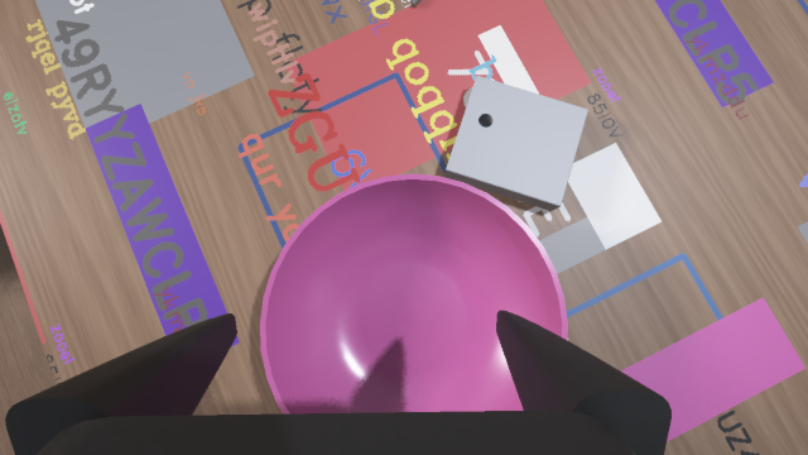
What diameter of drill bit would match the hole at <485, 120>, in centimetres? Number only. 0.9
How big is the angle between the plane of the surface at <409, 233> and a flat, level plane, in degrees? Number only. 33
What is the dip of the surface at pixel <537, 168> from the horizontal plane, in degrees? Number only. 0
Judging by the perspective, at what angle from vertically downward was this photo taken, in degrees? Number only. 8
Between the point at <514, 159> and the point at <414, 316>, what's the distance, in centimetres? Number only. 11.4
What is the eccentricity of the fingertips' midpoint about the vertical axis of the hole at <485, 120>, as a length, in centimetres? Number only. 13.2
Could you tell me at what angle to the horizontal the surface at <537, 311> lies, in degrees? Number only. 56
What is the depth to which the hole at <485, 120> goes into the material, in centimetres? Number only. 1.0
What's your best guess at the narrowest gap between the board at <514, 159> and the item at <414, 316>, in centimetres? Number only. 2.2
